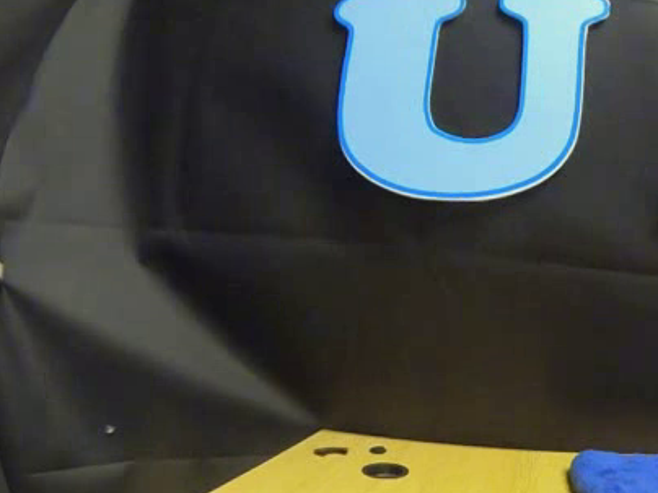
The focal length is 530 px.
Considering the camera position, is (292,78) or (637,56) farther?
(292,78)

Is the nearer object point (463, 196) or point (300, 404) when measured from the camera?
point (463, 196)

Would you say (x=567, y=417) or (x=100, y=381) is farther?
(x=100, y=381)

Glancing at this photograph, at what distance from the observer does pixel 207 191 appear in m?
0.695

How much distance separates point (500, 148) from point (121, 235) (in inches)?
20.34

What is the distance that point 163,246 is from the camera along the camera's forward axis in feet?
2.346

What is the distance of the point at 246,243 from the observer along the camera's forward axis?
0.688m

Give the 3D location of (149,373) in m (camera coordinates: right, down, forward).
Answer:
(-0.267, 0.180, 0.696)

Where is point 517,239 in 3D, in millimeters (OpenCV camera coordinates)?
(218, -10, 590)

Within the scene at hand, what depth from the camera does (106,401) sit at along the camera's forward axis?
2.192 ft

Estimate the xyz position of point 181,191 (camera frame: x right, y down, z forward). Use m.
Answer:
(-0.209, -0.088, 0.705)

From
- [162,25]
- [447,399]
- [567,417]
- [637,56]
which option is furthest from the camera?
[162,25]

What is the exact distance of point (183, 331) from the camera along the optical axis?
0.717 m

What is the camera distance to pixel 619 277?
55.3 cm

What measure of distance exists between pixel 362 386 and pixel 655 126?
53.6cm

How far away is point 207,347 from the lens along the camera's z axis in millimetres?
722

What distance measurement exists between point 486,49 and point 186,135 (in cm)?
40.6

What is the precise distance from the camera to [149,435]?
0.688 meters

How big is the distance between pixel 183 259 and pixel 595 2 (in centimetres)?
64.4

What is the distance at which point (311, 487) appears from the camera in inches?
20.57

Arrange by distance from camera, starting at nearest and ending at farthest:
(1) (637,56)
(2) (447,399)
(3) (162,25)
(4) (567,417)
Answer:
(1) (637,56) → (4) (567,417) → (2) (447,399) → (3) (162,25)

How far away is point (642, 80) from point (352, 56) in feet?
1.163

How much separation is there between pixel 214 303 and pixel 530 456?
0.486 metres
